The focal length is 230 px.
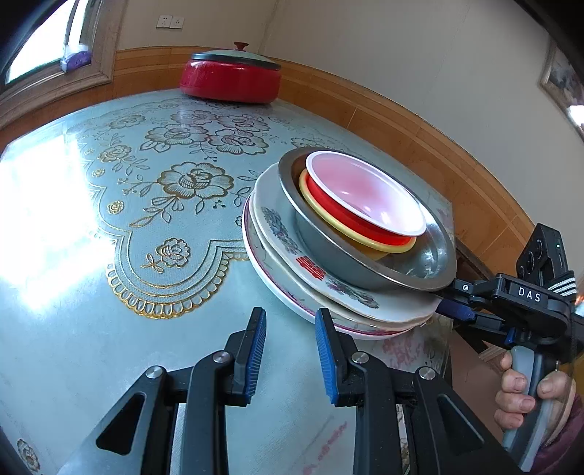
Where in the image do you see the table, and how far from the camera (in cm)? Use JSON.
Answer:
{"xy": [110, 219], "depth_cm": 16.8}

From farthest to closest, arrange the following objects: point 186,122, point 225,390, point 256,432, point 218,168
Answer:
point 186,122 > point 218,168 > point 256,432 > point 225,390

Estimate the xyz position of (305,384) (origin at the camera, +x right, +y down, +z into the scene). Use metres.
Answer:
(0.011, 0.091, 0.139)

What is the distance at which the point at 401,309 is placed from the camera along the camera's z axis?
139mm

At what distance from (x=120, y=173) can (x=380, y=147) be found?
137.8 cm

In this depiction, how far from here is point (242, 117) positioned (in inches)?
17.79

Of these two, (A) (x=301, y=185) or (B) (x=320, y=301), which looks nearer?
(B) (x=320, y=301)

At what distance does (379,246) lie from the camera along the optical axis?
150 mm

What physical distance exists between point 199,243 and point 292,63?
168.8 cm

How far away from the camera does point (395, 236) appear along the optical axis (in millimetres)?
151

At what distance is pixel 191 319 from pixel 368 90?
1487mm

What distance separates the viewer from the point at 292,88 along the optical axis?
1.30 meters

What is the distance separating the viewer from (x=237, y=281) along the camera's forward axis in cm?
17.7

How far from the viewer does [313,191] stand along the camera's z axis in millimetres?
152

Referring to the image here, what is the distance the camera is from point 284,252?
13.8 cm

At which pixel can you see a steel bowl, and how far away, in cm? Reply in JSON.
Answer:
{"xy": [329, 252], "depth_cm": 14.0}

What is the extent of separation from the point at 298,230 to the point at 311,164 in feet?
0.18

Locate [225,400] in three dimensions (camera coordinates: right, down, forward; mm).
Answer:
(-23, 51, 64)

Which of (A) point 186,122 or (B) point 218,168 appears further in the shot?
(A) point 186,122

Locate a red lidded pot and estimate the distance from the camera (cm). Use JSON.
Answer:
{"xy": [230, 79], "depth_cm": 45.4}
